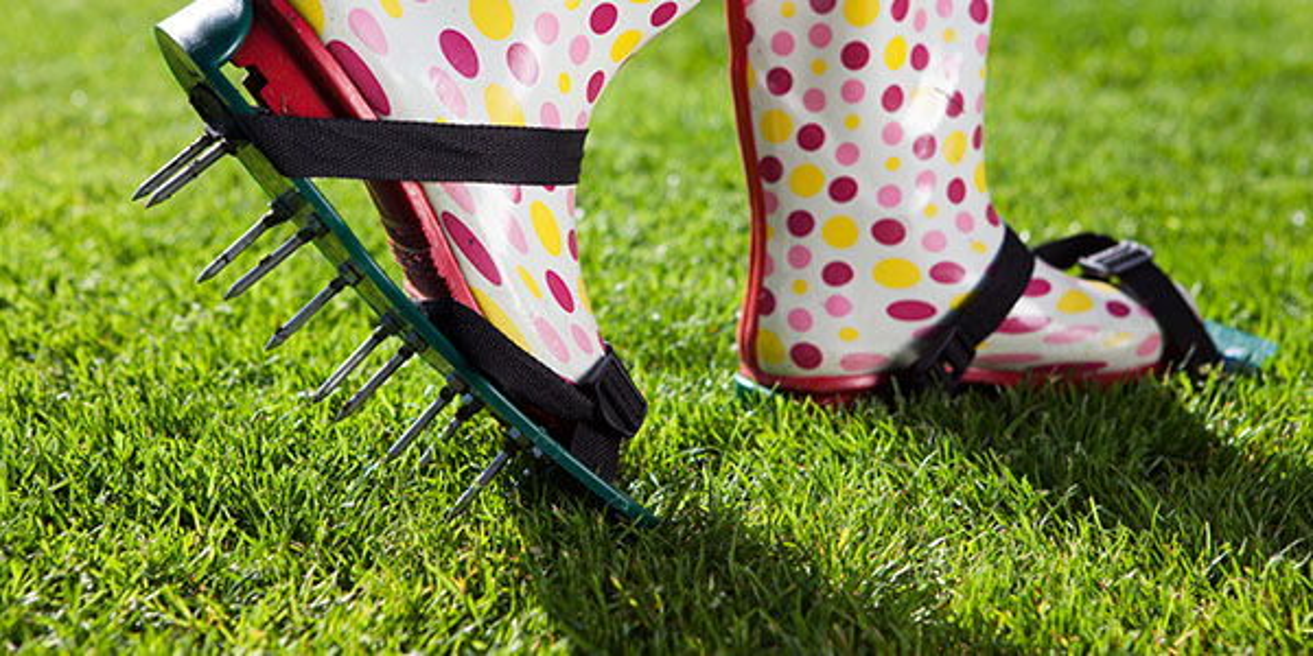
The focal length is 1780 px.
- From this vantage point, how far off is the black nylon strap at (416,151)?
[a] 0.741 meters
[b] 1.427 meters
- a
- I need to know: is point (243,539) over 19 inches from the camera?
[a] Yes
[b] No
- a
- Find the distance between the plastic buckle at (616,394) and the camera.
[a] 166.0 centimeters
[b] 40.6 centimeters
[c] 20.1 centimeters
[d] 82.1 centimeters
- d
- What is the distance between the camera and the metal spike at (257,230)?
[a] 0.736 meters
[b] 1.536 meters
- a
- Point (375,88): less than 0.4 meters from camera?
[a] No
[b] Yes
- a
